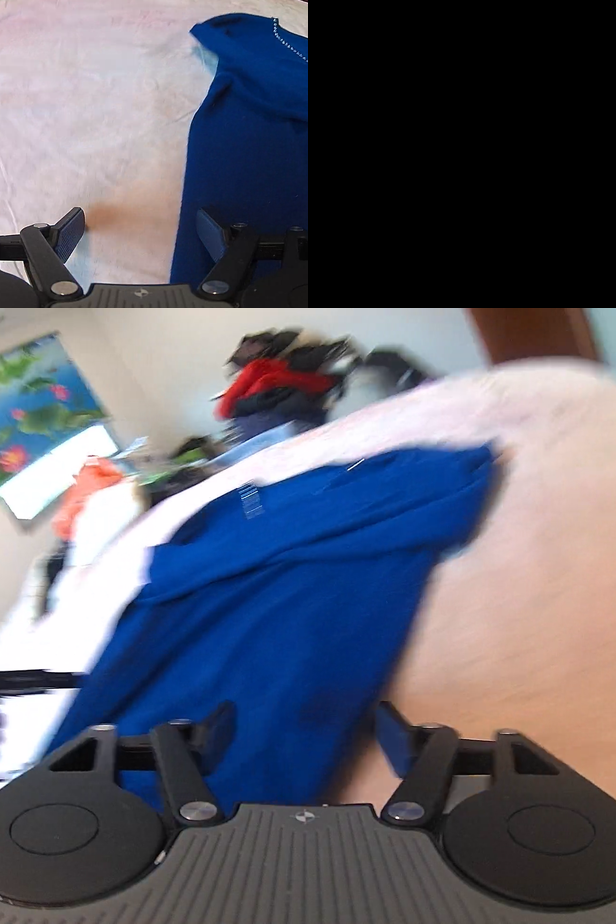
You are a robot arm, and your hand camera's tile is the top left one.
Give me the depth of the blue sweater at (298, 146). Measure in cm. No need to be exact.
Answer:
Its depth is about 20 cm.
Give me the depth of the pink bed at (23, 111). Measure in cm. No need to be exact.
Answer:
Its depth is about 22 cm.
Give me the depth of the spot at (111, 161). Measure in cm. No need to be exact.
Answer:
Its depth is about 19 cm.
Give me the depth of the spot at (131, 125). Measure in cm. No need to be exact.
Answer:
Its depth is about 22 cm.
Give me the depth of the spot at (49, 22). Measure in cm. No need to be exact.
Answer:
Its depth is about 37 cm.
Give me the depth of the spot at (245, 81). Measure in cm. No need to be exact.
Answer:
Its depth is about 25 cm.
